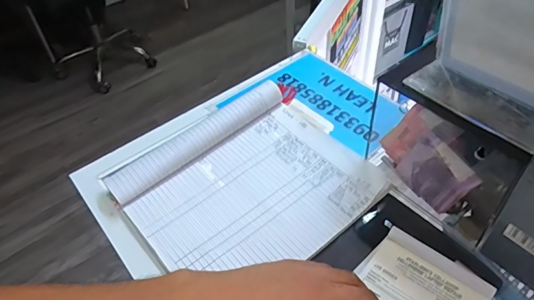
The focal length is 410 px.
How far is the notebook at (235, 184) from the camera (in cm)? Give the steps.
Edge pixels: (157, 256), (343, 144)
Actual span ≈ 24.8 cm
Span in the image = sqrt((343 - 157)^2 + (256 - 144)^2) = 217 px
Distance from the camera = focal length * actual span / span in the image = 410 * 24.8 / 217 = 46.9 cm
